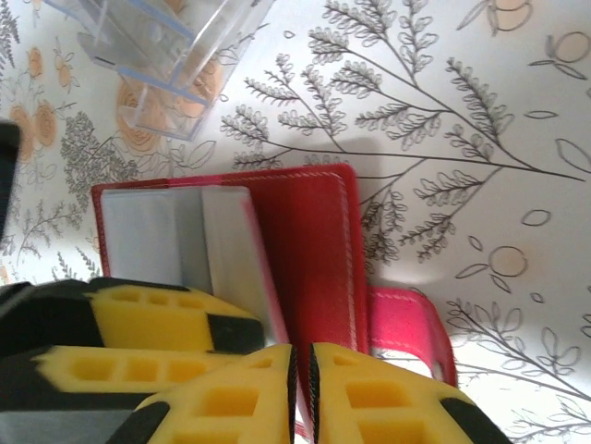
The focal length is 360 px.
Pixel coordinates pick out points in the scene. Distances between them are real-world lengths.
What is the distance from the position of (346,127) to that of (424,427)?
0.090 metres

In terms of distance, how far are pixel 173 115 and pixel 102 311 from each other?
91mm

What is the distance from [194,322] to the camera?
5.20 inches

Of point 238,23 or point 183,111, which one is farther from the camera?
point 183,111

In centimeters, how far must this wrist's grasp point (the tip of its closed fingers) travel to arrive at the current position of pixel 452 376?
4.8

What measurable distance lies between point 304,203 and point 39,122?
8.59 inches

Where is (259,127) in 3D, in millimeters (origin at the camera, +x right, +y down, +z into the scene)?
(-15, -37, 140)

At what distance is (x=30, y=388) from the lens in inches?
3.15

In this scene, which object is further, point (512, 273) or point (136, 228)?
point (136, 228)

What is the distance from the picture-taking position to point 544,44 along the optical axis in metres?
0.088

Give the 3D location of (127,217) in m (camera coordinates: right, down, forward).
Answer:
(-0.086, -0.002, 0.182)

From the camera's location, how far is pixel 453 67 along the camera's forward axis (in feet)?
0.327

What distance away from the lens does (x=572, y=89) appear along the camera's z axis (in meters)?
0.086

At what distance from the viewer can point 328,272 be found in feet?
0.425

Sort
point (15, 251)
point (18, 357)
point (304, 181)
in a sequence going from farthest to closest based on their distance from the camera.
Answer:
point (15, 251) > point (304, 181) > point (18, 357)

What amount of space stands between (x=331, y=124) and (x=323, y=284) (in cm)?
5.7

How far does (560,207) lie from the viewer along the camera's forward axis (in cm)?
9.1

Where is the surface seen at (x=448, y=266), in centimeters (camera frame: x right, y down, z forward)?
(4.5, 1.4, 10.8)

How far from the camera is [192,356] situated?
0.104 m

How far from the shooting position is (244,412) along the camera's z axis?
7.1cm

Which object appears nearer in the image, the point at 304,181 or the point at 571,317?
the point at 571,317

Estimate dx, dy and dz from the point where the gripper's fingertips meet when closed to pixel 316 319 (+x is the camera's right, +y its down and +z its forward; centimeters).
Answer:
(0.6, 0.1, 4.2)

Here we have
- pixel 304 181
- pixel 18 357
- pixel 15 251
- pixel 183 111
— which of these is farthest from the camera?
pixel 15 251

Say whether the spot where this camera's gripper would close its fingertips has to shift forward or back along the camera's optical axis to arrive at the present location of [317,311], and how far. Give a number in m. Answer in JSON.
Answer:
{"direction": "forward", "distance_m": 0.042}

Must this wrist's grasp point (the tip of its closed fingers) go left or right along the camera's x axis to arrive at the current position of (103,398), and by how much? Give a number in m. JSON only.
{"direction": "left", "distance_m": 0.045}

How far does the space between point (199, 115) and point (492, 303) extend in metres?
0.132
